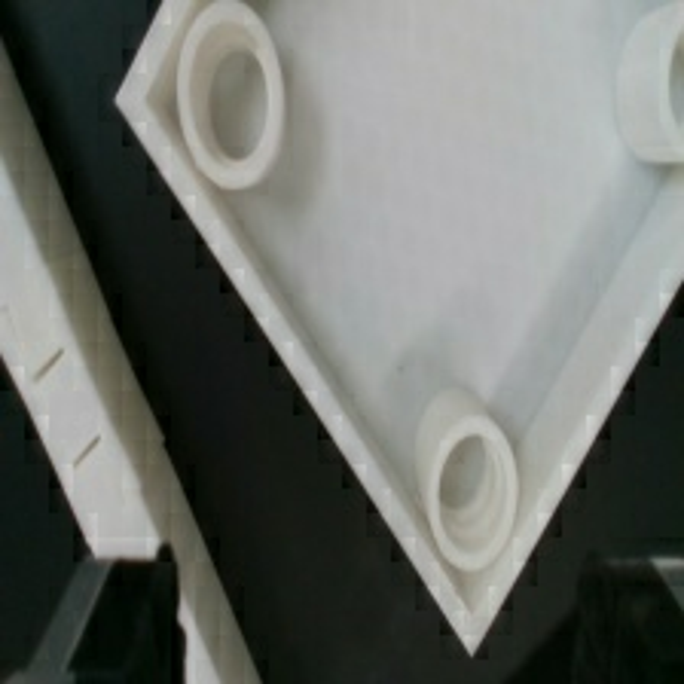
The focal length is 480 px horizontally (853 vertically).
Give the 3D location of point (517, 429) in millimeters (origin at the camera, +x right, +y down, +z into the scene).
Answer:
(72, 22, 203)

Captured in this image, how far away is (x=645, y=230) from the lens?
0.196m

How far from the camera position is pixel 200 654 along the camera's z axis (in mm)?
172

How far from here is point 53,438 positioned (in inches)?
6.34

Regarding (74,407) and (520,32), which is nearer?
(74,407)

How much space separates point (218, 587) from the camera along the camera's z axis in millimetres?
195

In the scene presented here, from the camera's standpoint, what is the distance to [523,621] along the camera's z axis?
213 millimetres

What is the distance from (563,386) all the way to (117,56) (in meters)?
0.185

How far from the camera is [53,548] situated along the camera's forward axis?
0.623 ft

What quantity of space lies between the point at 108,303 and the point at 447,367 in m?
0.133

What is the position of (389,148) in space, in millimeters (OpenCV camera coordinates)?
(16, -41, 186)

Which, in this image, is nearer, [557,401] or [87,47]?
[87,47]

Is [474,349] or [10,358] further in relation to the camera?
[474,349]

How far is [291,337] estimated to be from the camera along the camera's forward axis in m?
0.164

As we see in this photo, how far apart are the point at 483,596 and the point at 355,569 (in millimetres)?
53

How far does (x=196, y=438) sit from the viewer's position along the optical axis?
0.629 feet

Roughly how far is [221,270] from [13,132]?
0.237ft

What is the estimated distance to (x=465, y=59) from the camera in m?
0.185

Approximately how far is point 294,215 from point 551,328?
0.355 ft

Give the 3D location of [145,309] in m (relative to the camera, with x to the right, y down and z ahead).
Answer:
(-0.077, -0.006, 0.185)

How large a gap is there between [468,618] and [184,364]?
0.121m
